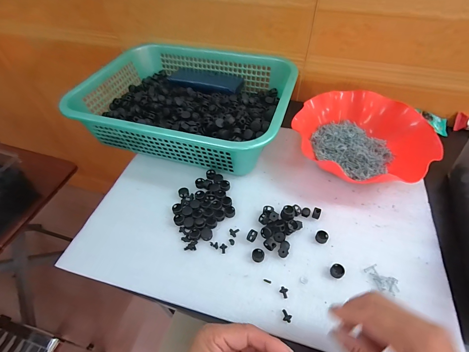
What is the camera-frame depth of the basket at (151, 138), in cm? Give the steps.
Opposite edges: (64, 94), (273, 139)
Real size parallel to the image plane ~ 42.1 cm
Apparent size = sqrt((273 - 64)**2 + (139 - 94)**2) = 214 px
Focal length ~ 260 px
Depth = focal length * real size / apparent size = 260 * 42.1 / 214 = 51.1 cm
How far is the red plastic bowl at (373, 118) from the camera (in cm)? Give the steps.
Opposite edges: (300, 146), (443, 146)
Real size parallel to the image plane ~ 26.6 cm
Apparent size = 443 - 300 = 143 px
Depth = focal length * real size / apparent size = 260 * 26.6 / 143 = 48.4 cm
